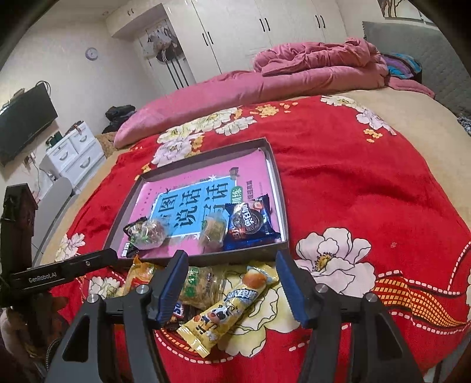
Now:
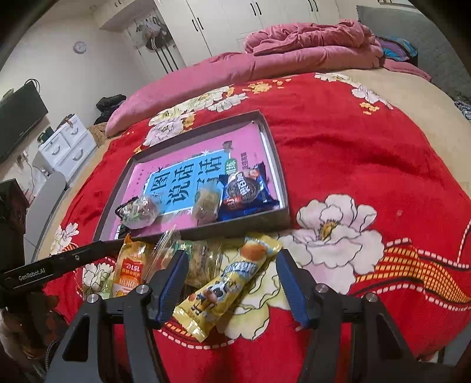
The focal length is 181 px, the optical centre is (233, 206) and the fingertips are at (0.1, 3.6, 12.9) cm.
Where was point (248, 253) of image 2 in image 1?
[249, 281]
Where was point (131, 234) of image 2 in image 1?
[140, 254]
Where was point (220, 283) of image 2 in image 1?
[223, 307]
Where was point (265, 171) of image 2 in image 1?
[268, 202]
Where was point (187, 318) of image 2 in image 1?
[192, 336]
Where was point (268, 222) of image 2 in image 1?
[269, 253]
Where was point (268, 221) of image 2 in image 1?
[269, 252]
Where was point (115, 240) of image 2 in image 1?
[124, 258]
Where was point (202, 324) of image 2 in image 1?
[205, 342]
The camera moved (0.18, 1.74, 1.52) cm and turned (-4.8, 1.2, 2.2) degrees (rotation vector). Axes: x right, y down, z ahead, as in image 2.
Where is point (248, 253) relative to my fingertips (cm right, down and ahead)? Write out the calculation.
Same point in image 1: (249, 281)
Lens distortion: too large to triangulate
Estimated depth ≈ 15.7 cm
Right of the camera = (x - centre x) × depth / focal length = (248 - 233) × 15.7 / 181 = 1.3 cm
Down from the camera = (y - centre y) × depth / focal length = (253 - 206) × 15.7 / 181 = 4.1 cm
From the fingertips = (right, down, depth) - fingertips = (1.3, 4.1, 15.7) - (0.1, 3.6, 12.9) = (1.2, 0.5, 2.8) cm
Between the fingers? no
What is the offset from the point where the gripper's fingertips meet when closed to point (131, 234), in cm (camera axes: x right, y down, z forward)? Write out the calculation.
Same point in image 1: (140, 254)
Lens distortion: too large to triangulate
Estimated depth ≈ 24.5 cm
Right of the camera ≈ -15.7 cm
Down from the camera ≈ 4.3 cm
From the fingertips = (right, down, depth) - fingertips = (-15.7, 4.3, 24.5) - (0.1, 3.6, 12.9) = (-15.8, 0.7, 11.6) cm
Between the fingers? no
